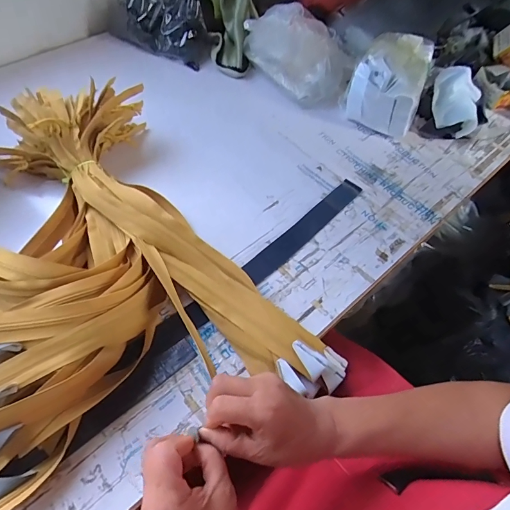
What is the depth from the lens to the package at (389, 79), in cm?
75.1
